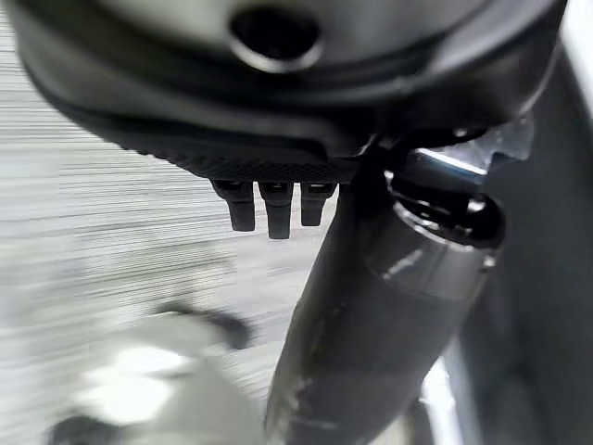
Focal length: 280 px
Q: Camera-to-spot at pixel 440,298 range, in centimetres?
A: 5.8 cm
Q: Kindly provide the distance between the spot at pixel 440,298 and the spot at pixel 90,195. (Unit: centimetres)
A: 62.2 cm
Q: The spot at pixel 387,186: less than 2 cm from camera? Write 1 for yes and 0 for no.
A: 0
